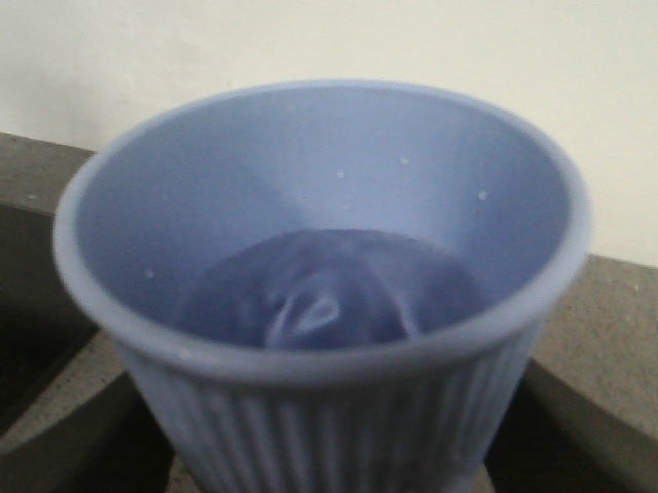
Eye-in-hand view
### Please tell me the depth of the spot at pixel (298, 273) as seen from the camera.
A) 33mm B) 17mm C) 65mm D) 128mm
D)

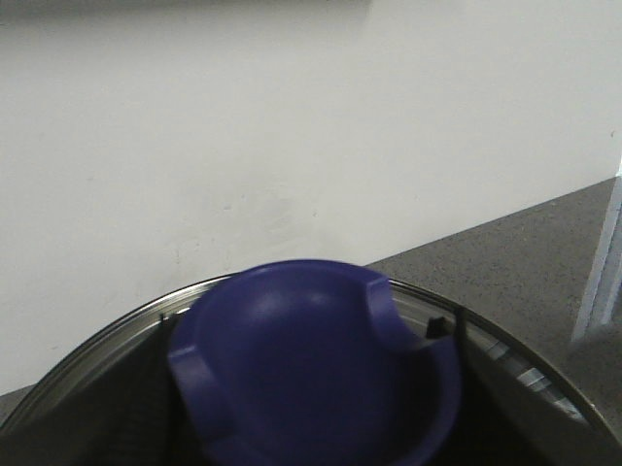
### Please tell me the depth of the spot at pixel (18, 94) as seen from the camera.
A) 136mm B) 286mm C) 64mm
B)

